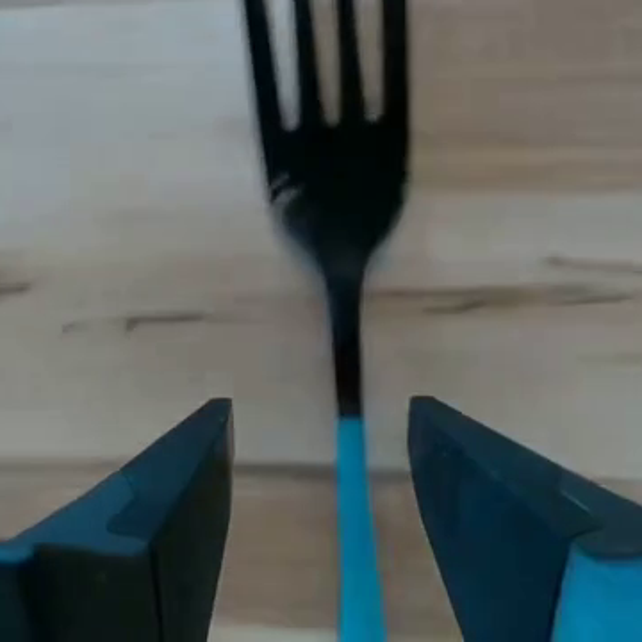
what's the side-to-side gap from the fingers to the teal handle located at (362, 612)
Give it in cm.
right 1.0

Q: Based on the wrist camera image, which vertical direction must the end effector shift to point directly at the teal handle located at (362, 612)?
down

